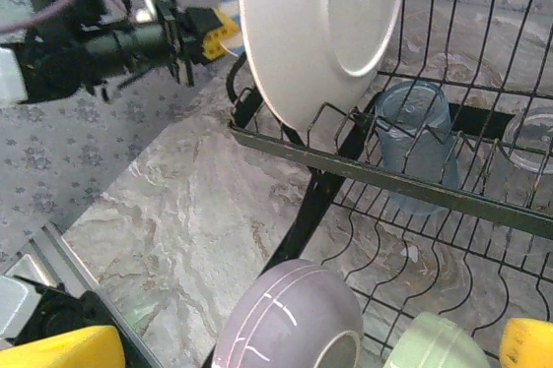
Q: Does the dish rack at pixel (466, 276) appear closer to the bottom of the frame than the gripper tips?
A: No.
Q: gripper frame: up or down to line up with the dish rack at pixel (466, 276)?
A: Down.
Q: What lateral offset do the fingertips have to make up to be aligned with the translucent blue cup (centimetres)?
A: Right: 10.0 cm.
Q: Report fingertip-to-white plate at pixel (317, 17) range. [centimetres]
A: 18.0 cm.
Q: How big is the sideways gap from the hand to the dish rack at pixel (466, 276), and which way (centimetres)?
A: Right: 17.5 cm.
